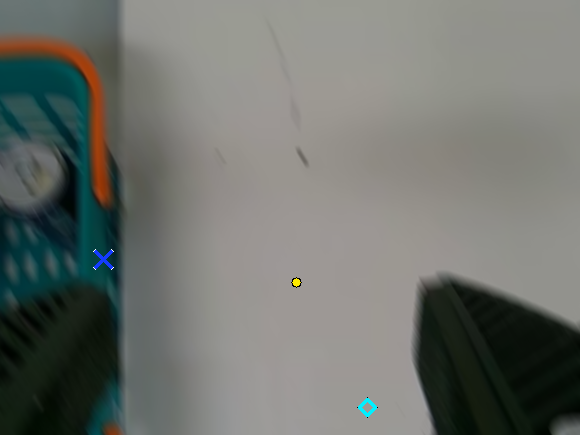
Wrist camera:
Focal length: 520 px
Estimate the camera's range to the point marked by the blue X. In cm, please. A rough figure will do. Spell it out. Thirty centimetres
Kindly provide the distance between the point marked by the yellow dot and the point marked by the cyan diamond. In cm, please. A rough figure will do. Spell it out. Nine centimetres
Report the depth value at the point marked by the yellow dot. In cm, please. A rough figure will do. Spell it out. Thirty-four centimetres
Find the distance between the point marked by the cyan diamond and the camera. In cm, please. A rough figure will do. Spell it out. Thirty-two centimetres
